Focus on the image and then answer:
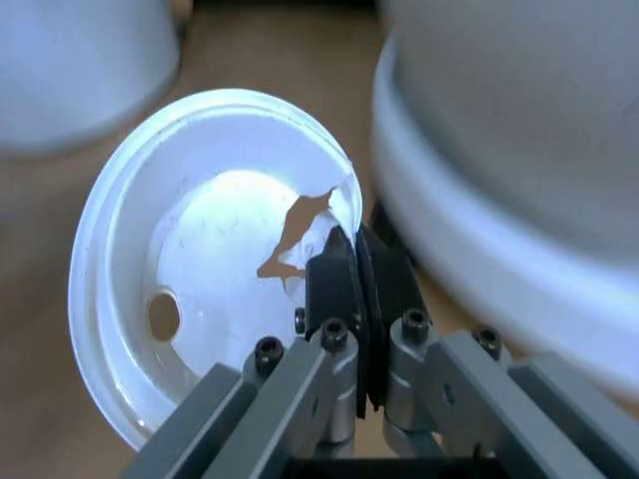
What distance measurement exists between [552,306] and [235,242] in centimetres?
17.5

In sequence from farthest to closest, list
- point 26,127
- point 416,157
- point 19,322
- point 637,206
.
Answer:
point 26,127 > point 19,322 > point 416,157 > point 637,206

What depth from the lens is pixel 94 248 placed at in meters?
0.146

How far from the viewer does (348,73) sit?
1.717 ft

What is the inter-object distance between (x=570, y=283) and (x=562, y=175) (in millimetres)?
45

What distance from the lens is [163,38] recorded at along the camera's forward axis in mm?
542

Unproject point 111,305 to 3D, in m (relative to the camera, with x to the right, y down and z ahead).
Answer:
(-0.092, 0.021, 0.142)

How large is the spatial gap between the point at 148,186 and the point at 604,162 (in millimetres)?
211

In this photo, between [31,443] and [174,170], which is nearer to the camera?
[174,170]

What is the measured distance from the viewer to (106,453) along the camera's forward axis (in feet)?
0.782

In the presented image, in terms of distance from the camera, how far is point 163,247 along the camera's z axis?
0.171 metres

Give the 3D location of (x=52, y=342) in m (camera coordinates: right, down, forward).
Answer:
(-0.246, 0.069, 0.294)

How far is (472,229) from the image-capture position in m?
0.194

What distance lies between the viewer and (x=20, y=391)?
271 mm

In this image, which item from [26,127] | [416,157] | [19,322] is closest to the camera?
[416,157]

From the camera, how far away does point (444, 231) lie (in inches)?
8.24

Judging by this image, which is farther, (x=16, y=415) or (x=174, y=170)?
(x=16, y=415)

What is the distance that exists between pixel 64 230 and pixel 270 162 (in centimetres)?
34.0

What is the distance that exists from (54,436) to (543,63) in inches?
14.30

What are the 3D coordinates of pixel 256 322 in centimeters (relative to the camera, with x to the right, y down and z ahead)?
(-3.2, 3.1, 16.7)

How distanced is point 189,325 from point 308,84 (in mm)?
417

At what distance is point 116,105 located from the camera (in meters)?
0.495

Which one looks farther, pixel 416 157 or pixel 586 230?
pixel 416 157
